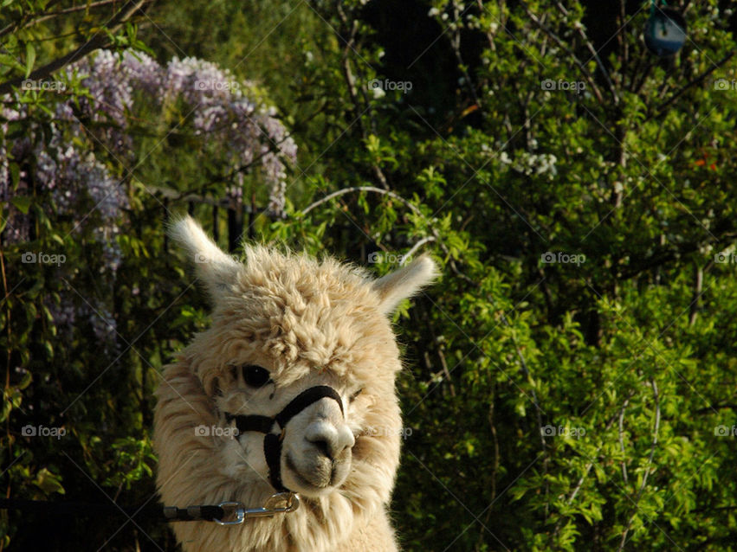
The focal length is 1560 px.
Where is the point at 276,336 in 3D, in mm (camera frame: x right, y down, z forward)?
(-237, 157, 4024)

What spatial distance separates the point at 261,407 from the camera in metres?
3.99

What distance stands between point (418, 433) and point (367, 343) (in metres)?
3.92

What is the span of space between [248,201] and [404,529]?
3.54 meters

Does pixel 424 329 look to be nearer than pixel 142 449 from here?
No

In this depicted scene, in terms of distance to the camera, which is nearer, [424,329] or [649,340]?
[649,340]

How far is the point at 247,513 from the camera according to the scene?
3864mm

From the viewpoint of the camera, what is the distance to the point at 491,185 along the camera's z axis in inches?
327

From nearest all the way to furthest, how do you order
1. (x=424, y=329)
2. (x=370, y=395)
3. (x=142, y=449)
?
(x=370, y=395), (x=142, y=449), (x=424, y=329)

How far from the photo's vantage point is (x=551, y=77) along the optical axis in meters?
8.33

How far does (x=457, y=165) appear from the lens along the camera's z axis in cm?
869

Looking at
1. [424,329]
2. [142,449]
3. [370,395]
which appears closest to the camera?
[370,395]

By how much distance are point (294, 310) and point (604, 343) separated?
13.1 feet

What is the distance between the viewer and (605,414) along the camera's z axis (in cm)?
718

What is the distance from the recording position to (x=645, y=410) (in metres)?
7.02

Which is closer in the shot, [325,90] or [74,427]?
[74,427]

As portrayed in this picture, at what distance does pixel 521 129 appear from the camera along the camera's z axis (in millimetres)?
8865

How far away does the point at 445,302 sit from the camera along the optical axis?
8085 mm

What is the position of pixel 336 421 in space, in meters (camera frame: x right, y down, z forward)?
(-0.08, 0.35, 3.74)

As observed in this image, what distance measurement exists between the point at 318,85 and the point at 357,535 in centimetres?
503

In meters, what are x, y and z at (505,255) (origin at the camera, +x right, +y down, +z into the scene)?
(0.84, -0.12, 9.54)

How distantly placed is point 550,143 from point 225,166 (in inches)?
148

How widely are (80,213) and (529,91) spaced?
259cm
